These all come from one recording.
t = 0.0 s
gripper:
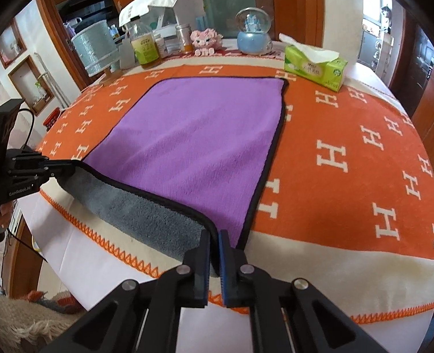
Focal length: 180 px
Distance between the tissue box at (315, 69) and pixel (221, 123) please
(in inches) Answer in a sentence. The real-world distance between the tissue box at (315, 69) and pixel (221, 123) is approximately 9.7 inches.
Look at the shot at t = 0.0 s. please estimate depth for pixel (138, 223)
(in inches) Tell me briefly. Along the camera's viewing axis, pixel (138, 223) is 6.4 inches out.
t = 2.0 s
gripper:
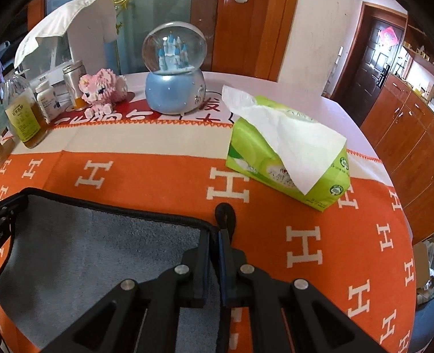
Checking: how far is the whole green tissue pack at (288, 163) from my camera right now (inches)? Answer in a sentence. The depth of the whole green tissue pack at (288, 163) is 5.2 inches.
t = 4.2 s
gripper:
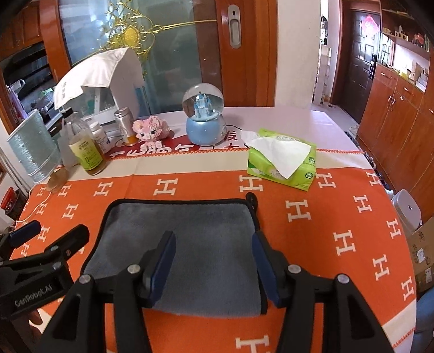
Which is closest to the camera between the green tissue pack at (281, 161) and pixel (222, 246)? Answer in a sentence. Looking at the green tissue pack at (281, 161) and pixel (222, 246), the camera sits closer to pixel (222, 246).
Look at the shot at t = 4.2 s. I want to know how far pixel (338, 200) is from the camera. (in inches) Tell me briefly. In camera coordinates, pixel (338, 200) has a depth of 11.8 inches.
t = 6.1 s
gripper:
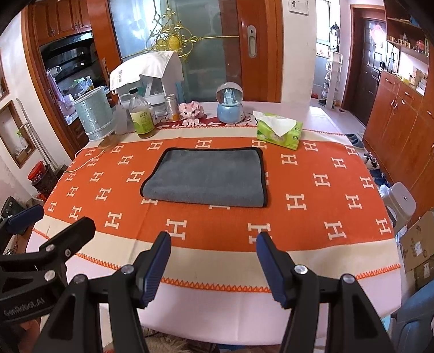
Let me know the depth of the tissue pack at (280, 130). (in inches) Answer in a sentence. In camera coordinates, the tissue pack at (280, 130) has a depth of 18.5 inches.
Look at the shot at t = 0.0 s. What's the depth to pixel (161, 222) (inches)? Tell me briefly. Looking through the camera, pixel (161, 222) is about 6.3 inches away.
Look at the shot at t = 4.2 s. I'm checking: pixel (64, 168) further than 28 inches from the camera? No.
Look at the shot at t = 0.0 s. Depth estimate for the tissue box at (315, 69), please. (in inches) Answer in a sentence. The camera depth at the tissue box at (315, 69) is 10.5 inches.
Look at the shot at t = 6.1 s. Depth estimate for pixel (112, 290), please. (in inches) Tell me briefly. Pixel (112, 290) sits 2.1 inches from the camera.
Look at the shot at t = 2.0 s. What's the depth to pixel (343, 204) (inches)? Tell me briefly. Along the camera's viewing axis, pixel (343, 204) is 7.7 inches out.
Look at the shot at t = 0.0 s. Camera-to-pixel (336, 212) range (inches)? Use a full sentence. The distance between the camera and pixel (336, 212) comes out to 6.1 inches.
